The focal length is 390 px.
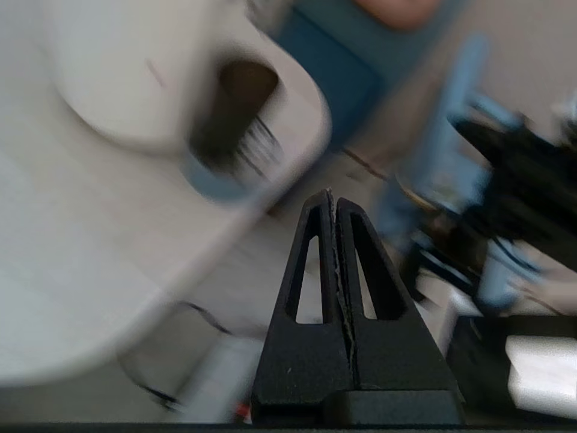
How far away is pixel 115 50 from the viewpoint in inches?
14.80

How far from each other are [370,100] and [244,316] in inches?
33.21

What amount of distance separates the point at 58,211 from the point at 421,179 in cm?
73.6

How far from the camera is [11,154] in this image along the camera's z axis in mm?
459

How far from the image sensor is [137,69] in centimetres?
38.9

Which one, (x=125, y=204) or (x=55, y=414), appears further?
(x=55, y=414)

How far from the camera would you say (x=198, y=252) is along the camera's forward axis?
479mm

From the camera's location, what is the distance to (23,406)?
3.034ft

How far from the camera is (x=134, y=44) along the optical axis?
0.367 m

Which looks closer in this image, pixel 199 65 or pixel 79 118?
pixel 199 65

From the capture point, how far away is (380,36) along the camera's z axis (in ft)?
4.323

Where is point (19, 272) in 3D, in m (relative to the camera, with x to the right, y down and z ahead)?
(-0.276, 0.058, 0.401)

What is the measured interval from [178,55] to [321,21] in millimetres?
1152

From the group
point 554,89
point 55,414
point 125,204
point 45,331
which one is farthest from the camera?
point 554,89

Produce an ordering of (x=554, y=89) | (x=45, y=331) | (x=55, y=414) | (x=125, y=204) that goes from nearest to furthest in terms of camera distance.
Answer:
(x=45, y=331), (x=125, y=204), (x=55, y=414), (x=554, y=89)

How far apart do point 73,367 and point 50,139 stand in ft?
0.911

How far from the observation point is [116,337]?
40.4 cm

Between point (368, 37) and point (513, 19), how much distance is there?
0.438m

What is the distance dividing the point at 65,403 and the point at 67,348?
2.428 feet

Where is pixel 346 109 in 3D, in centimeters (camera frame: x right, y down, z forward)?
(18.4, -33.8, 124.5)

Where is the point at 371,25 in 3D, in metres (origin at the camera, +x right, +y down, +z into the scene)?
(0.276, -0.638, 1.310)

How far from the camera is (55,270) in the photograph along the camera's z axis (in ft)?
1.358

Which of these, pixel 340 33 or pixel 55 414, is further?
pixel 340 33
